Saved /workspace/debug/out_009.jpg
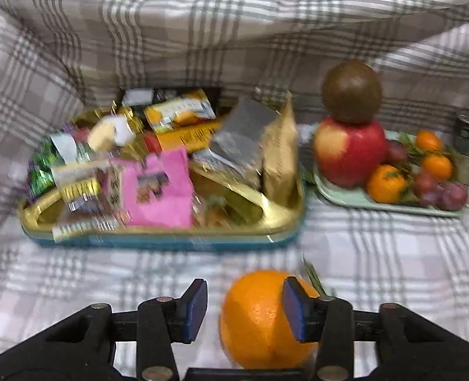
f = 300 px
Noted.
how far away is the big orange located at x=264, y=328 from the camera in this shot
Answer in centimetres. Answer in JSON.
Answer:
{"result_cm": 14.1}
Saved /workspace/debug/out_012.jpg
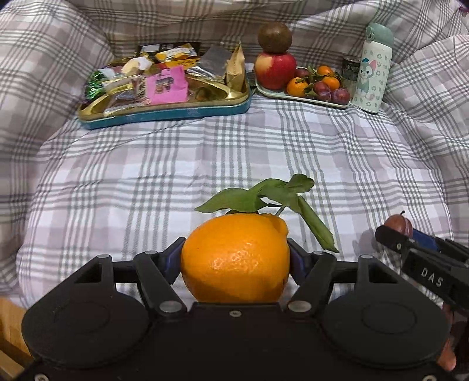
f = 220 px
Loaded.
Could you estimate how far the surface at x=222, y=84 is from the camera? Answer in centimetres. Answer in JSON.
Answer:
{"result_cm": 30.9}
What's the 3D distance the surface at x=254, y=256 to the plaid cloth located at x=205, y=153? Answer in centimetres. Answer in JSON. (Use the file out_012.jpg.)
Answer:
{"result_cm": 19.9}
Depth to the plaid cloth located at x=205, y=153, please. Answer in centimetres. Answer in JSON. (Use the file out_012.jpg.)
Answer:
{"result_cm": 28.0}
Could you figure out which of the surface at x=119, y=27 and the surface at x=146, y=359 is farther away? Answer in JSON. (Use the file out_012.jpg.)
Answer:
{"result": "surface at x=119, y=27"}
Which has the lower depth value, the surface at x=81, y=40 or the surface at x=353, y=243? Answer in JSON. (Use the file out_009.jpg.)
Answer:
{"result": "surface at x=353, y=243"}
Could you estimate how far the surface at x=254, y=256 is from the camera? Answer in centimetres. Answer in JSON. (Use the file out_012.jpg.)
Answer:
{"result_cm": 10.6}
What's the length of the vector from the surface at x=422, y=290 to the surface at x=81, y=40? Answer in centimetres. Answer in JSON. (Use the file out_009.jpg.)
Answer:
{"result_cm": 45.7}
